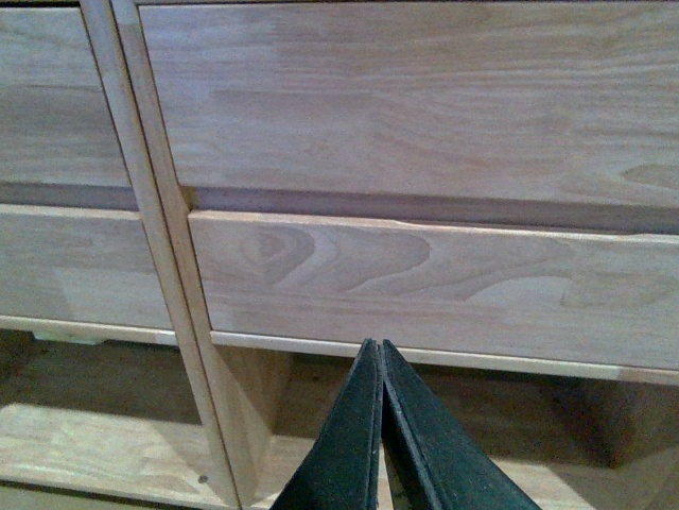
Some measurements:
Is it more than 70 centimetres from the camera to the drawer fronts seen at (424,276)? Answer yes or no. No.
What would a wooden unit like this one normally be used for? It is normally used for storing things.
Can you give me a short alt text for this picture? Dark pointed gripper facing pale wooden furniture
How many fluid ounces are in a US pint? 16 fluid ounces
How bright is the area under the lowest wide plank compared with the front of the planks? Darker, in shadow
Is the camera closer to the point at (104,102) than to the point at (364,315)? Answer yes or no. Yes.
